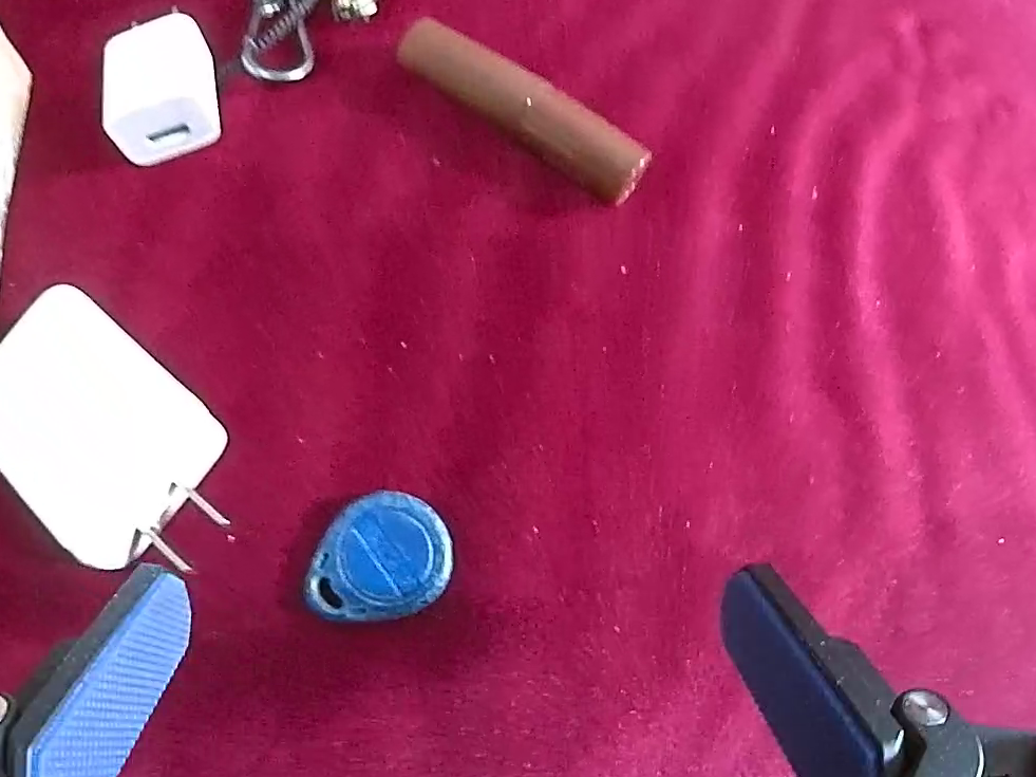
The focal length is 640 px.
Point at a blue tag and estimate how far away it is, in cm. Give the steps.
Location: (385, 553)
Opposite edges: (314, 556), (451, 556)
Apparent size = 451 - 314 = 137 px
Real size ≈ 3.0 cm
Depth = focal length * real size / apparent size = 640 * 3.0 / 137 = 14.0 cm
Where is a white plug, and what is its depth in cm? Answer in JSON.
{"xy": [156, 66], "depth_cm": 14.4}
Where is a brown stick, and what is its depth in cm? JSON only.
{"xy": [573, 137], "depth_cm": 15.2}
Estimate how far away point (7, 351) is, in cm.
11.8
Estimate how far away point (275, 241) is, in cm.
15.7
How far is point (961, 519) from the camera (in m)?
0.144
